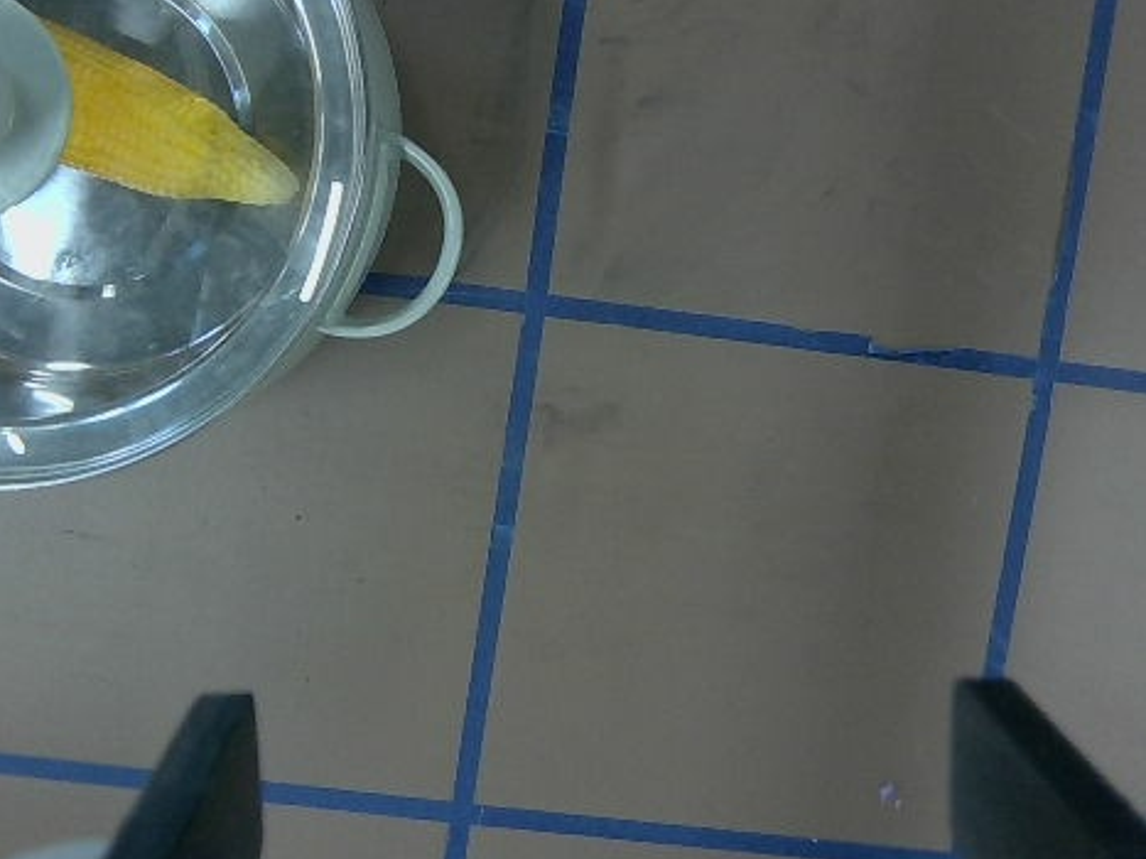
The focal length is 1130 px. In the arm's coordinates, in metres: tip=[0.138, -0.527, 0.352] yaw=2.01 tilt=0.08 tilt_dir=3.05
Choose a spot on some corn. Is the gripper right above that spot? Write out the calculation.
Corn: pixel (150, 126)
Spot straight below the gripper: (510, 398)
Gap right in the image: about -0.131 m
Gap up in the image: about 0.112 m
Image right, in the arm's axes = (cos(yaw), sin(yaw)) = (cos(2.01), sin(2.01)) = (-0.425, 0.905)
Image up, in the arm's axes = (-sin(yaw), cos(yaw)) = (-0.905, -0.425)
Move = gap right * image right + gap up * image up = -0.131 * (-0.425, 0.905) + 0.112 * (-0.905, -0.425) = (-0.046, -0.166) m
New position = tip + move = (0.138, -0.527) + (-0.046, -0.166) = (0.092, -0.693) m
Distance to move = sqrt((-0.046)^2 + (-0.166)^2) = 0.172 m
Lined up (within 0.02 m)? 0.172 >= 0.02, so no
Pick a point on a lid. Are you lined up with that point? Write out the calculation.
Lid: pixel (190, 317)
Spot straight below the gripper: (510, 398)
Gap right in the image: about -0.122 m
Gap up in the image: about 0.043 m
Image right, in the arm's axes = (cos(yaw), sin(yaw)) = (cos(2.01), sin(2.01)) = (-0.425, 0.905)
Image up, in the arm's axes = (-sin(yaw), cos(yaw)) = (-0.905, -0.425)
Move = gap right * image right + gap up * image up = -0.122 * (-0.425, 0.905) + 0.043 * (-0.905, -0.425) = (0.013, -0.129) m
New position = tip + move = (0.138, -0.527) + (0.013, -0.129) = (0.151, -0.656) m
Distance to move = sqrt(0.013^2 + (-0.129)^2) = 0.130 m
Lined up (within 0.02 m)? 0.130 >= 0.02, so no
